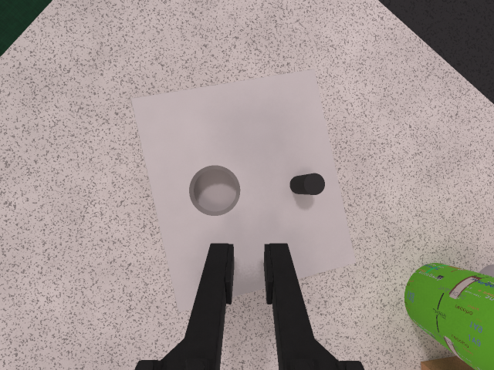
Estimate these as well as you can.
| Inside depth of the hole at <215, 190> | 4 centimetres |
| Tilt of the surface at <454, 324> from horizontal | 88 deg |
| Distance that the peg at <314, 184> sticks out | 3 centimetres |
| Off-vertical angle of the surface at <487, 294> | 2 deg |
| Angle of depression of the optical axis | 83 deg |
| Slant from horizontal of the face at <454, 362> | 90 deg |
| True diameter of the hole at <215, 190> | 4 centimetres |
